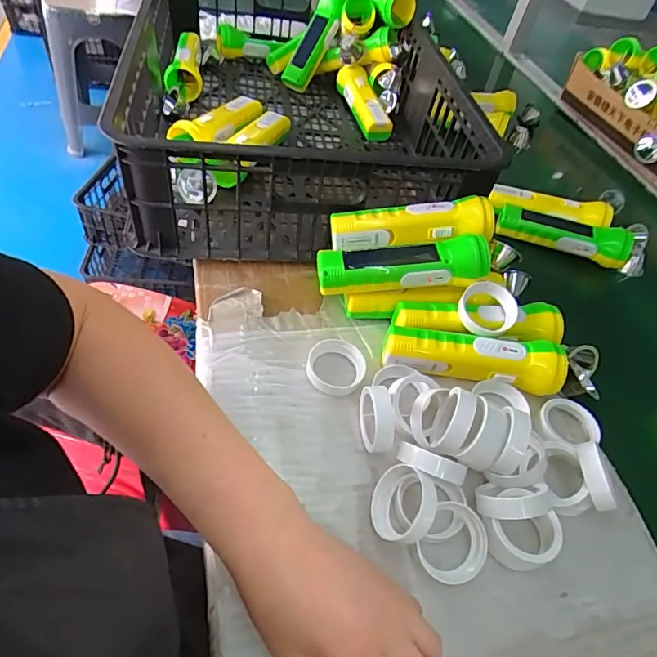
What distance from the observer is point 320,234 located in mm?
563

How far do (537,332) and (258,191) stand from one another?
1.210 ft

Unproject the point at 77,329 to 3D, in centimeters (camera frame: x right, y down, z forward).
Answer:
(-16.0, 0.1, 30.2)

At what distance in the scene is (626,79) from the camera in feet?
2.165

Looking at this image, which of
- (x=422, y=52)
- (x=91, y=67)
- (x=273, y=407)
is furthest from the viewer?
(x=91, y=67)

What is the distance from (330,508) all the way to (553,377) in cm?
22.0

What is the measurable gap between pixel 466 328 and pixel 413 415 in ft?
0.322

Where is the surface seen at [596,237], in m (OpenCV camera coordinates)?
(0.303, -0.103, 0.536)

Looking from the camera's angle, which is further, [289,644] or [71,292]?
[71,292]

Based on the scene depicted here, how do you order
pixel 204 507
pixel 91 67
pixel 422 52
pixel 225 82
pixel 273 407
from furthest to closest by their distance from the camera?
1. pixel 91 67
2. pixel 225 82
3. pixel 422 52
4. pixel 273 407
5. pixel 204 507

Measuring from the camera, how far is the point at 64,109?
1.570 meters

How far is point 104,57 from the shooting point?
1611 mm

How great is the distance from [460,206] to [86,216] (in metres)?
1.102

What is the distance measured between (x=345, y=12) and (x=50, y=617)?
709mm

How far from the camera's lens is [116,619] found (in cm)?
18.1

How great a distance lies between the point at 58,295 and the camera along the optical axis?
29.9cm

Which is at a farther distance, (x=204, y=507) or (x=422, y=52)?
(x=422, y=52)

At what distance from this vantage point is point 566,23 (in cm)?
105.7

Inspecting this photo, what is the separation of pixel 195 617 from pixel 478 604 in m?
0.199

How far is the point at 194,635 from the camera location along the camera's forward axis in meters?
0.336

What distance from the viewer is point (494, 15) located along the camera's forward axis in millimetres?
1001

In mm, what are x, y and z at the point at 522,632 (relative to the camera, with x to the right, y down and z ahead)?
(129, 202, 316)

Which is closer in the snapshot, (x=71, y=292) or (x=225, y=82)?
(x=71, y=292)
